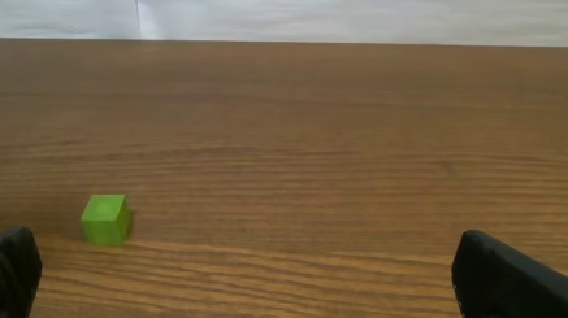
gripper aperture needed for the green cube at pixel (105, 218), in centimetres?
3.4
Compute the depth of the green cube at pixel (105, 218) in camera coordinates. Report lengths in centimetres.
30.5
